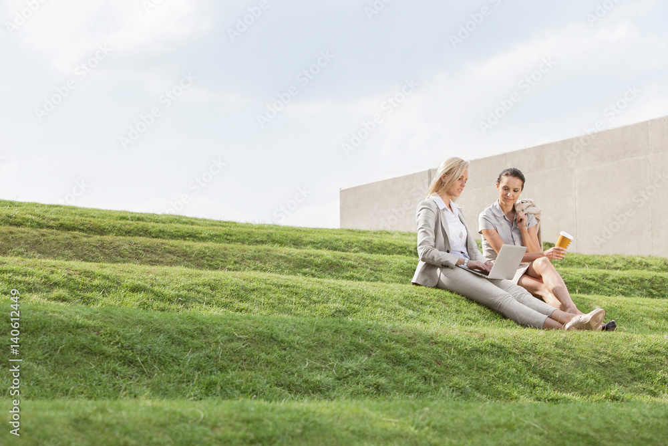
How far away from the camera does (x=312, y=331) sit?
16.5 feet

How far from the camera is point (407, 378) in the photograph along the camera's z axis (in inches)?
180

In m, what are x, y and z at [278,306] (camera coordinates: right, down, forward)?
(-0.66, 1.00, 6.55)

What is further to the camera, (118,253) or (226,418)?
(118,253)

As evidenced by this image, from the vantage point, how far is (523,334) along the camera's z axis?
5.63 metres

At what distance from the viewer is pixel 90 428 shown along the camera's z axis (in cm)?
276

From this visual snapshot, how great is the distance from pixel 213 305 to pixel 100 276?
4.96ft

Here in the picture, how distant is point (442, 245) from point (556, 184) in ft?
49.6

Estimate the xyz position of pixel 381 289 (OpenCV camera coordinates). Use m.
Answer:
(0.67, 0.92, 7.61)

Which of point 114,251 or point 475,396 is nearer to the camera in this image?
point 475,396

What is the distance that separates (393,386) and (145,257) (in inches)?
225

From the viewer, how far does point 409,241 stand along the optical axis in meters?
13.4

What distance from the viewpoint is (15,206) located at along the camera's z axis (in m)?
12.9

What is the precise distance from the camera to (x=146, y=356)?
4.32 m

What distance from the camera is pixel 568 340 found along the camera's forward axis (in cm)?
557

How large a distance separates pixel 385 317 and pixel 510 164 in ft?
57.3

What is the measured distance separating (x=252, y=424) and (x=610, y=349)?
4.14 meters

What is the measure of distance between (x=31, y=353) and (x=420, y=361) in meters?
3.14

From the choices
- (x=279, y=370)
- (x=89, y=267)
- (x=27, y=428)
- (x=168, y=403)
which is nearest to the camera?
(x=27, y=428)

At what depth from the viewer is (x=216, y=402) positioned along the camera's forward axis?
3475mm

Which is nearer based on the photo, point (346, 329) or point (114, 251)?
point (346, 329)

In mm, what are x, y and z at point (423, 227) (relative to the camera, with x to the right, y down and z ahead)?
(1142, 59, 6922)

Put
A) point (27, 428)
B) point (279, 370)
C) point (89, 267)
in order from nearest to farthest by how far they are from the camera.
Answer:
point (27, 428) → point (279, 370) → point (89, 267)
